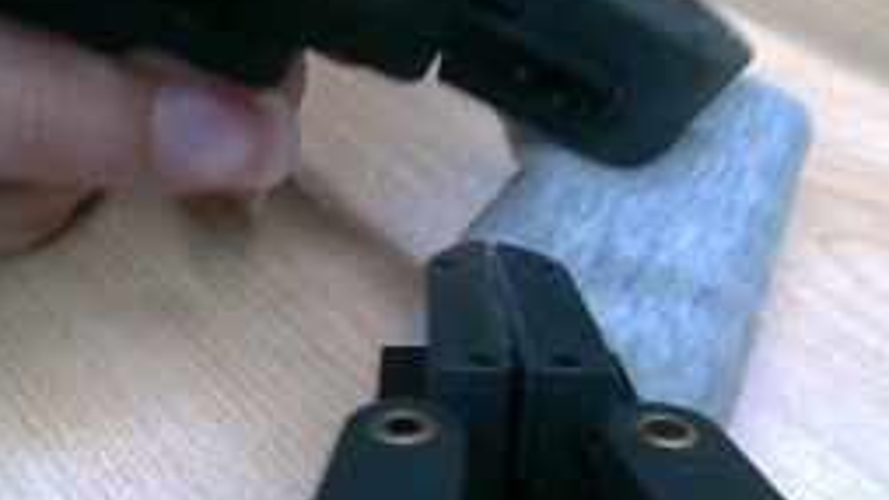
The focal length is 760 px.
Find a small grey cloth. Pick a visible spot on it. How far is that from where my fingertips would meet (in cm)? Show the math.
Where the fingertips would meet: pixel (485, 327), depth ≈ 11.2 cm
Small grey cloth: pixel (659, 232), depth ≈ 11.0 cm
Ahead = object depth - fingertip depth = 11.0 - 11.2 = -0.2 cm
Right of the fingertips ≈ 2.5 cm
Down from the fingertips ≈ -1.4 cm
Distance = √(ahead² + right² + down²) = √((-0.2)² + 2.5² + (-1.4)²) = 2.9 cm
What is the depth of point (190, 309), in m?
0.142
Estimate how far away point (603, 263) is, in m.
0.109
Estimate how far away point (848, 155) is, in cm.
14.8
